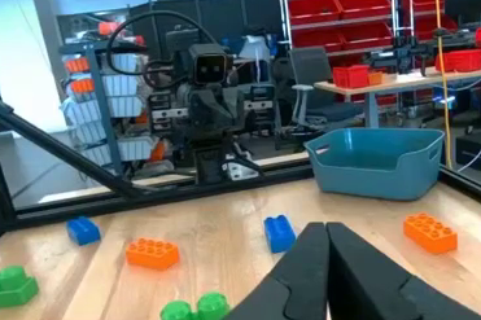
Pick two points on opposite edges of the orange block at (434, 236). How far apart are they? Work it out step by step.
Real size ≈ 6.7 cm
Edges: (406, 218), (454, 249)
Size in pixels = √((454 - 406)² + (249 - 218)²) = 57 px
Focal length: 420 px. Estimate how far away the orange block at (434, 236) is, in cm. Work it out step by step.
Distance from the camera = focal length × real size / size in pixels = 420 × 6.7 / 57 = 49.4 cm
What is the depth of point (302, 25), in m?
4.198
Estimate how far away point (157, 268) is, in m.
0.511
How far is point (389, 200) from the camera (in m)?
0.629
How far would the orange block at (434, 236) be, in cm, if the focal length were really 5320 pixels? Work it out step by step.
Distance from the camera = focal length × real size / size in pixels = 5320 × 6.7 / 57 = 625.3 cm
